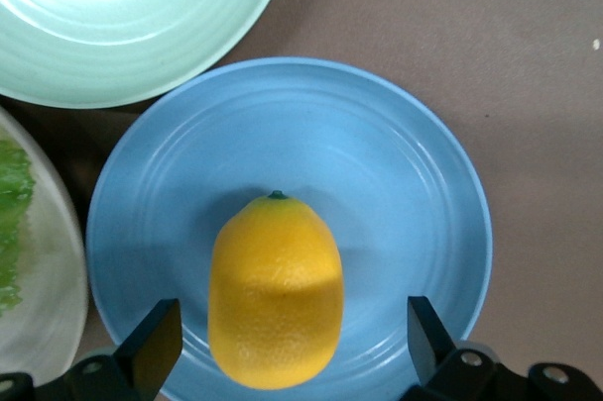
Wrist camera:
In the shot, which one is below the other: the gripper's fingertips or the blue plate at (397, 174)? the gripper's fingertips
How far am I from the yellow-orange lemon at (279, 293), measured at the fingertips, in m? 0.017
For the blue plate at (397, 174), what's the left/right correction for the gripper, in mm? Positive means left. -50
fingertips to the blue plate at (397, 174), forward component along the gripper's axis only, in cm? 3.4
